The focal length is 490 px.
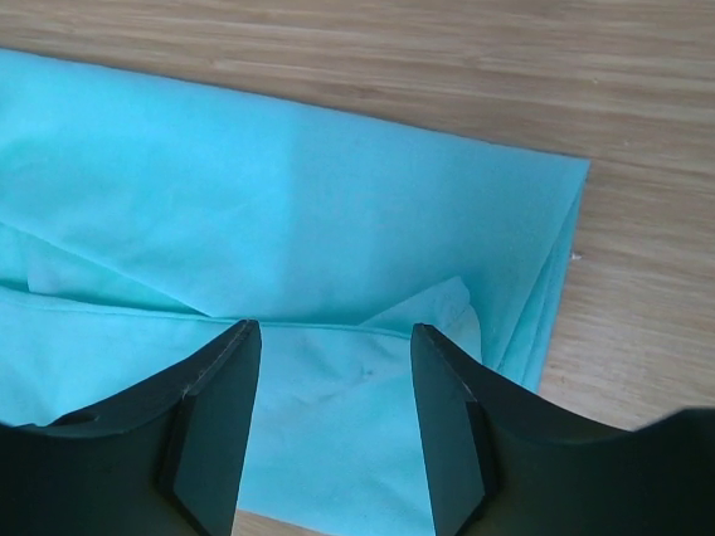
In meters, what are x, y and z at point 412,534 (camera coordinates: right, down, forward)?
(0.024, 0.119, 0.218)

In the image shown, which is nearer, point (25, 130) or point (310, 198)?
point (310, 198)

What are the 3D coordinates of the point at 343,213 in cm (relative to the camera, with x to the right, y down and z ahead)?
(-0.7, -2.5, 22.5)

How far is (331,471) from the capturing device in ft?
0.772

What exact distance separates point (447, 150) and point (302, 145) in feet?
0.217

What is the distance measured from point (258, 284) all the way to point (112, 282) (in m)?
0.091

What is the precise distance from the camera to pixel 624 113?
188 mm

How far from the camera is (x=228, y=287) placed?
0.811 ft

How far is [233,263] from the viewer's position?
245 mm

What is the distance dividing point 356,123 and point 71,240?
17.5cm

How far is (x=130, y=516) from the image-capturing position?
2.46 inches

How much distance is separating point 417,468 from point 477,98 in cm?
16.0

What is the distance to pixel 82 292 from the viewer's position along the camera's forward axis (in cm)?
27.3

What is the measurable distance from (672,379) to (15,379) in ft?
1.167

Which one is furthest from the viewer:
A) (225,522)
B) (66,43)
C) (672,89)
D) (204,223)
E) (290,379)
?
(66,43)

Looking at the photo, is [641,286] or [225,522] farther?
[641,286]

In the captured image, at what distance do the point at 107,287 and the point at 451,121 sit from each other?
0.202m

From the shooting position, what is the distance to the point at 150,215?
25.7 cm

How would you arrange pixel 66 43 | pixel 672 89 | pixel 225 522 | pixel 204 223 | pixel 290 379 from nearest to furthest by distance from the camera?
pixel 225 522, pixel 672 89, pixel 290 379, pixel 204 223, pixel 66 43

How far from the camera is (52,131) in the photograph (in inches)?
10.69

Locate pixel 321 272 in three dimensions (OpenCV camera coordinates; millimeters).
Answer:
(-17, 2, 231)

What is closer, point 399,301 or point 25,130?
point 399,301

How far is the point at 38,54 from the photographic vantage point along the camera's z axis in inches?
10.93
